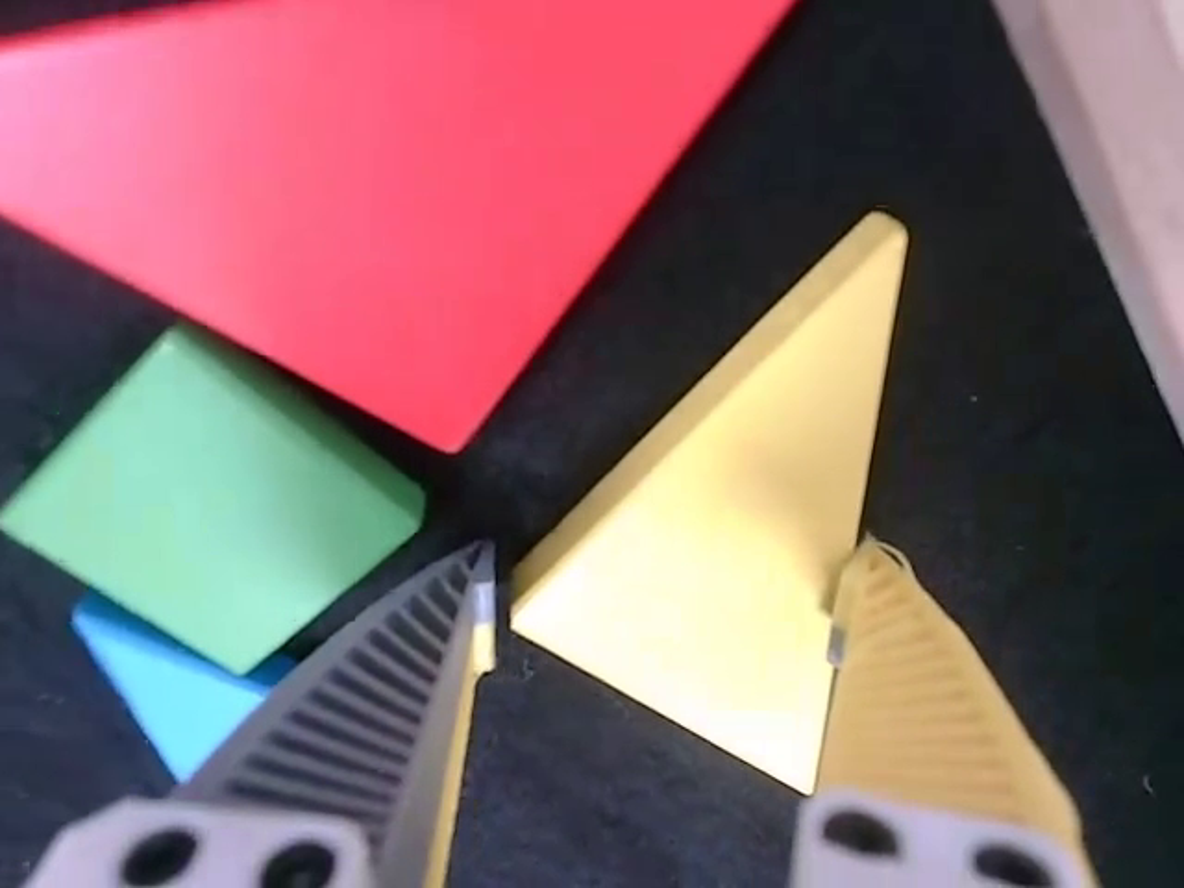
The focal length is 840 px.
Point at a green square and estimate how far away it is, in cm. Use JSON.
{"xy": [204, 498], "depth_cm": 9.9}
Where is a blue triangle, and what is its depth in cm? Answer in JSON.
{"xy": [182, 698], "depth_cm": 11.3}
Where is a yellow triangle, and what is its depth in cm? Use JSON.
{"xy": [679, 583], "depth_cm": 12.1}
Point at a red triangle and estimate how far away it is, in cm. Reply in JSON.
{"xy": [376, 189], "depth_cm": 8.9}
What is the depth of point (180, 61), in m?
0.080
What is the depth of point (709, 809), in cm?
14.7
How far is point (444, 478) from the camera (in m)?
0.115
